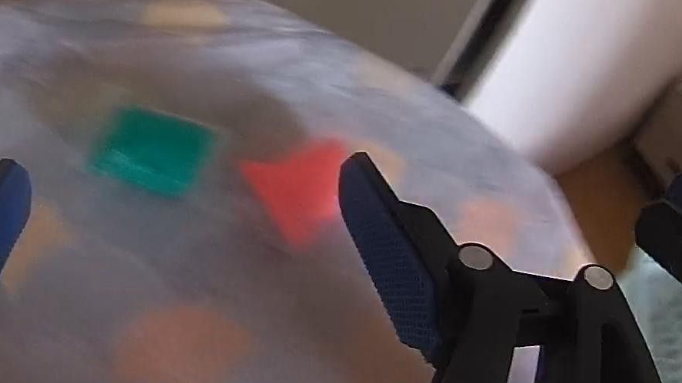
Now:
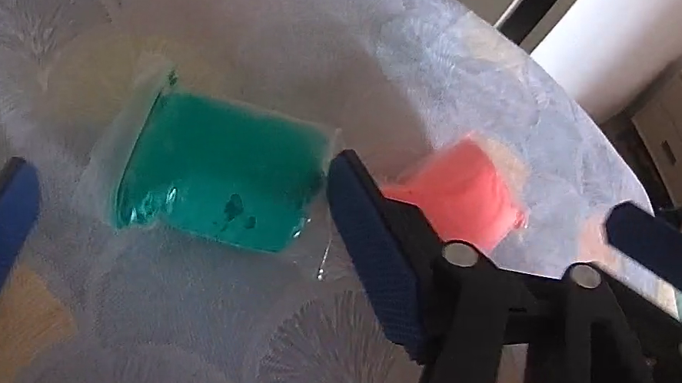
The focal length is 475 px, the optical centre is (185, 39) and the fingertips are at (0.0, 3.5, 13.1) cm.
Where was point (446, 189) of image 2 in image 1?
[323, 184]
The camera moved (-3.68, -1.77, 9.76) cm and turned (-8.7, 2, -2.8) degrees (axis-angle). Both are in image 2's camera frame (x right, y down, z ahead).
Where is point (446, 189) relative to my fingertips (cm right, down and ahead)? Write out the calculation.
Match in image 1: (323, 184)
Lens distortion: too large to triangulate
Estimated depth ≈ 13.9 cm
Right of the camera ≈ 8.9 cm
Down from the camera ≈ 5.2 cm
Offset = (right, down, depth) - fingertips = (8.9, 5.2, 13.9) - (0.0, 3.5, 13.1) = (8.9, 1.7, 0.8) cm
Would the fingertips close on that exact spot? no
